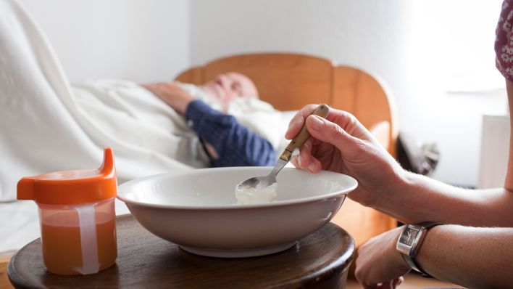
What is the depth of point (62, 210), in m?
0.445
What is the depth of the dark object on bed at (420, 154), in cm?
155.7
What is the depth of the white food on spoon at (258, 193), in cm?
58.5
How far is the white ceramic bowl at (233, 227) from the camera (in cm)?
46.1
